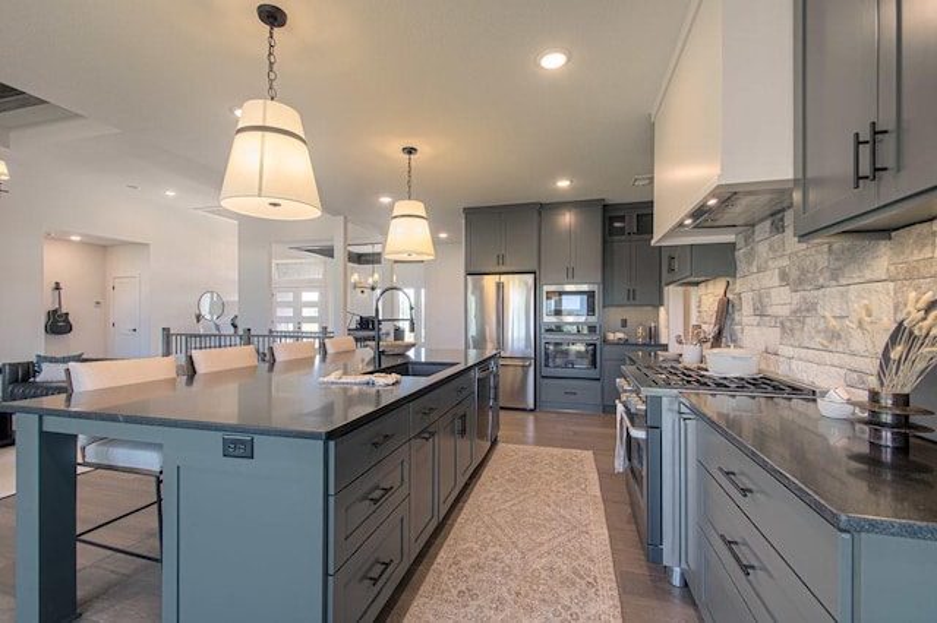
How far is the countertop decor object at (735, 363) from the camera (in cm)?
217.6
